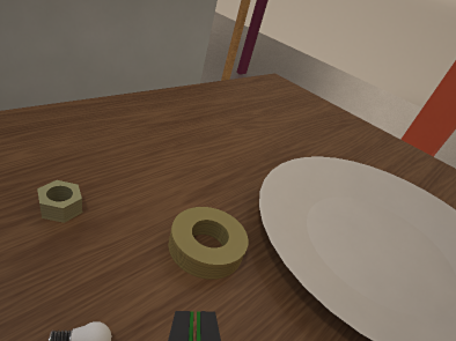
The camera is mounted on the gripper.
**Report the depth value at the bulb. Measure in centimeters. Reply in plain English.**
Around 18.8 centimeters.

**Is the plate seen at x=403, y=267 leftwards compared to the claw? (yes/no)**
No

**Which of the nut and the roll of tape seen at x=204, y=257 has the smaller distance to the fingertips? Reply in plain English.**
Pretty sure it's the roll of tape.

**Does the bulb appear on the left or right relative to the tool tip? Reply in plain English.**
Confirmed: left.

